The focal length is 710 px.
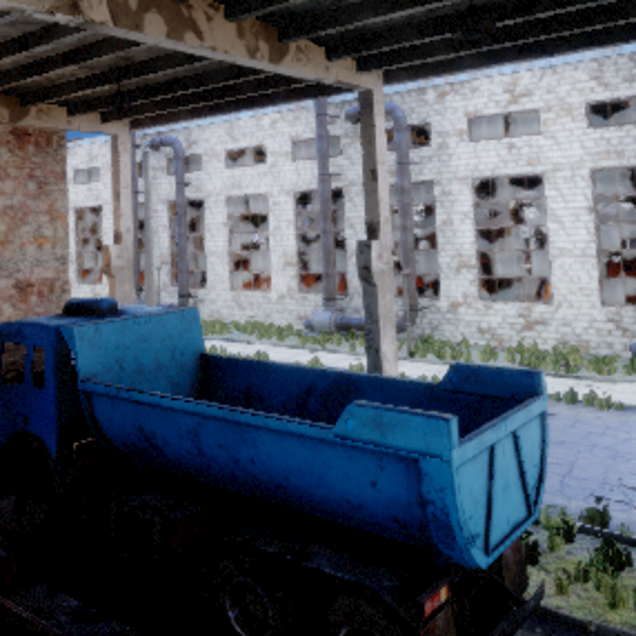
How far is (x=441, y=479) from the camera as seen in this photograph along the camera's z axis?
7.62 meters

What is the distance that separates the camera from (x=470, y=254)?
103ft

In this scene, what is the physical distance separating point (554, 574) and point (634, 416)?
1043 cm

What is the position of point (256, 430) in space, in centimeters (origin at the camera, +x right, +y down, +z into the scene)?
(-80, 127, 894)

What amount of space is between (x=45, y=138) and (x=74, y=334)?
7233mm

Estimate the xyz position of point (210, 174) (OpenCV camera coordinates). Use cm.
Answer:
(-606, -807, 3863)

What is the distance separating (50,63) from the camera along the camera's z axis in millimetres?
11443

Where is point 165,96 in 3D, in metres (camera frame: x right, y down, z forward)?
(-3.05, -4.46, 13.52)

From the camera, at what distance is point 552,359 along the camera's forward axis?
89.1 ft

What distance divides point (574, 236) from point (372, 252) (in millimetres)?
18601

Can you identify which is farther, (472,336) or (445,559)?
(472,336)

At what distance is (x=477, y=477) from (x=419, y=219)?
2819 inches

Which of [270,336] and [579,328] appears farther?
[270,336]

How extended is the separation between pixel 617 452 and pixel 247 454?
1132cm

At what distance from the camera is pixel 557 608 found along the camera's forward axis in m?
11.1

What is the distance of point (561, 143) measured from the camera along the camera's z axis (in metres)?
28.8

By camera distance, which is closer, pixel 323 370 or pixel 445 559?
pixel 445 559

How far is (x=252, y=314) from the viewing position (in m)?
38.2

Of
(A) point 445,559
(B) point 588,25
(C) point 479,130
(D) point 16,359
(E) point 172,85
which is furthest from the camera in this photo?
(C) point 479,130

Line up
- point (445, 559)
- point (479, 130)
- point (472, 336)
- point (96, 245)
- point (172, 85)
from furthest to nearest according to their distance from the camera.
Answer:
point (96, 245), point (479, 130), point (472, 336), point (172, 85), point (445, 559)

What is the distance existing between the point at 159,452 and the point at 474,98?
24489 millimetres

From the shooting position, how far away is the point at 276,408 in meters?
11.8

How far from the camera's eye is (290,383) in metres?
11.8
